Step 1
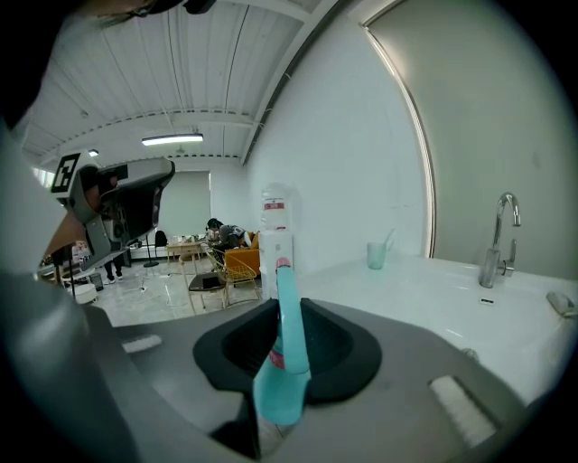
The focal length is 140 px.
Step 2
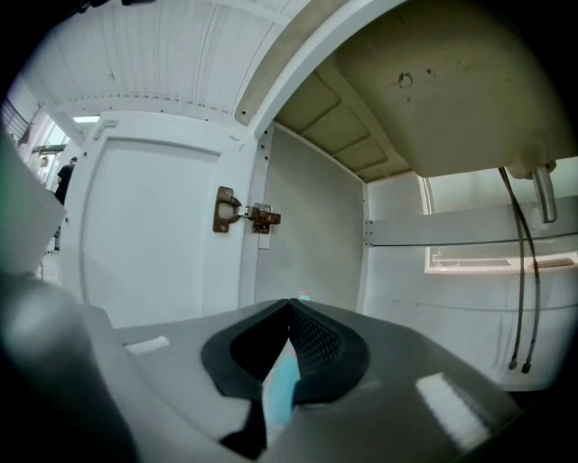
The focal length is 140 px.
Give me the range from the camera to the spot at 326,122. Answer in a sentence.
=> I'd say 24.8 cm.
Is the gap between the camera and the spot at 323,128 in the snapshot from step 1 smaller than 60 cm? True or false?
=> false
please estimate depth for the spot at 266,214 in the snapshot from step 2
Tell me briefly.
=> Depth: 20.7 cm.
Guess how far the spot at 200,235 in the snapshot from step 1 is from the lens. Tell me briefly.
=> Looks like 376.7 cm.
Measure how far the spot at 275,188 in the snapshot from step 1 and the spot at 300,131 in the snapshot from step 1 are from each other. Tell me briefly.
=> Somewhere around 60.8 cm.
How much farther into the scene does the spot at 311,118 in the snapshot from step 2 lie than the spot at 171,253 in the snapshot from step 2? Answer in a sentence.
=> Depth difference is 9.5 cm.
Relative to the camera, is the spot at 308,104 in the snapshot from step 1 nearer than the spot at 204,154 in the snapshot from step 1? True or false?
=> true
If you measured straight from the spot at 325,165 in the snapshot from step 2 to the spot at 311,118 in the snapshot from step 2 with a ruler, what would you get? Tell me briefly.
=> Just about 12.9 cm.
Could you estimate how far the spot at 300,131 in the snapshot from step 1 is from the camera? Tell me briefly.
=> Roughly 112.0 cm.
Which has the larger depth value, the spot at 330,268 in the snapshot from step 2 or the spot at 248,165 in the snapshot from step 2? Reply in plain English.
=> The spot at 330,268 in the snapshot from step 2, by depth.
